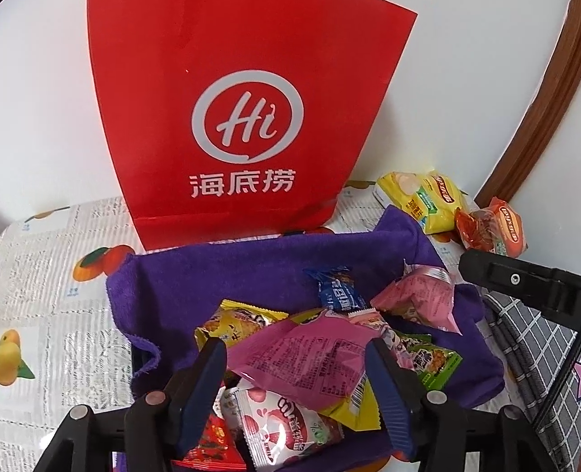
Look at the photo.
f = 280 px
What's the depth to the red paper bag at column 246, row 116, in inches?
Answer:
7.6
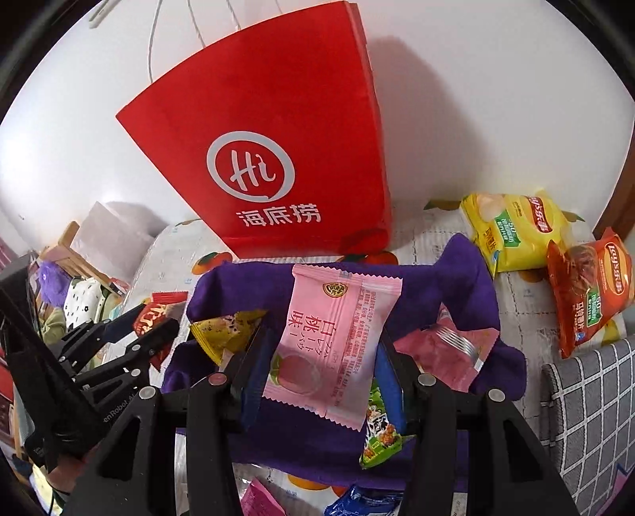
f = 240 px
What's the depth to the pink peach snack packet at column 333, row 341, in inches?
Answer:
4.1
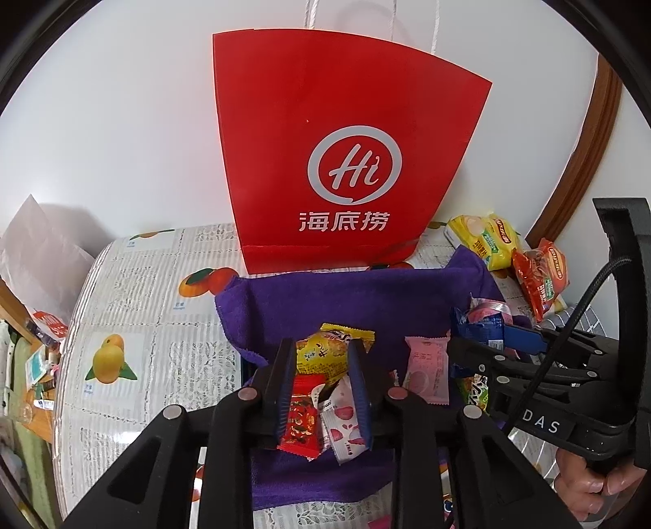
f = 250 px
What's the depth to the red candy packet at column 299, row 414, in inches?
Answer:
6.8
